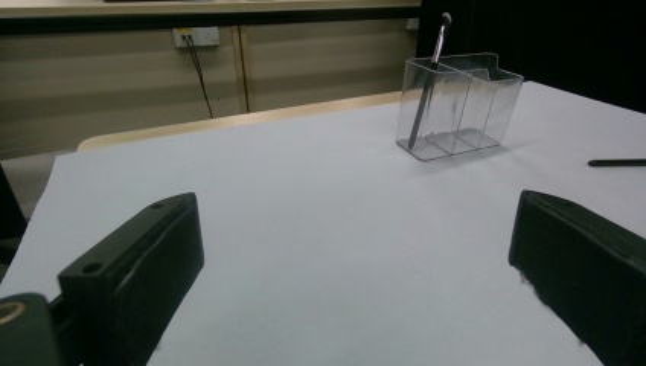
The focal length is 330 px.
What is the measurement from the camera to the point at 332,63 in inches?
66.25

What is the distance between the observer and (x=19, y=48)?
108.5cm

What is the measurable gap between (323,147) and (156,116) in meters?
1.235

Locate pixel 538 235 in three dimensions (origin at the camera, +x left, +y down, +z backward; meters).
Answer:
(-0.055, 0.013, -0.084)

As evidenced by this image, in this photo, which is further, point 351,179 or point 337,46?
point 337,46

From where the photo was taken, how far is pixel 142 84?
4.292 ft

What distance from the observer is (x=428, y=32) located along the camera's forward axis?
1385mm

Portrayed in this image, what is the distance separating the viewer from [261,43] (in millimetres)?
1466

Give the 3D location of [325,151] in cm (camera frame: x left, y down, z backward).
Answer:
(-0.2, -3.8, -39.5)

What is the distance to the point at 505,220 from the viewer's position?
29.0 centimetres

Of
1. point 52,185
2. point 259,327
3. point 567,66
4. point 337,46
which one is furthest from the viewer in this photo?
point 337,46

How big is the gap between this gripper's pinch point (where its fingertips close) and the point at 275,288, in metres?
0.135

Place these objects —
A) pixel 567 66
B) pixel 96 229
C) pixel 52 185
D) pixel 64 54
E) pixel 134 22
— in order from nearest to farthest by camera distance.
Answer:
pixel 96 229
pixel 52 185
pixel 134 22
pixel 567 66
pixel 64 54

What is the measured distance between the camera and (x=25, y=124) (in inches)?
46.55

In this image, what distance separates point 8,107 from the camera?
1139 millimetres

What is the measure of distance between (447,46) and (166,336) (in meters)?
1.567

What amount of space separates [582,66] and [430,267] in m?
1.120

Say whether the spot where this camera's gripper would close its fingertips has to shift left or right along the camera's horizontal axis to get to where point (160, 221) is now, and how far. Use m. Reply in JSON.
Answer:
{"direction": "left", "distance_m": 0.046}

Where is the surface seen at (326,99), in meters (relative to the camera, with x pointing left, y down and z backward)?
(-0.016, -0.447, -1.772)

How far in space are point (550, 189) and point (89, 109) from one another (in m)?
1.488

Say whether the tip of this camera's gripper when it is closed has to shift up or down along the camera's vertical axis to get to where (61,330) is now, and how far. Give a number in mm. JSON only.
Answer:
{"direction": "down", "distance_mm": 17}

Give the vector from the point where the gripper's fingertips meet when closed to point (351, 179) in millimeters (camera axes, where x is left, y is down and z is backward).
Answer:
(-19, -12, -231)

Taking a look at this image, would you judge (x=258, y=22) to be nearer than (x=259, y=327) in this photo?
No

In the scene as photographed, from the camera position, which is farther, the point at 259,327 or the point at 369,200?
the point at 369,200

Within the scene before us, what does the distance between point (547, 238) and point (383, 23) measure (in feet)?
6.070

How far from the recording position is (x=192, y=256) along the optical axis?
86mm

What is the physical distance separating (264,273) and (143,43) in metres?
1.336
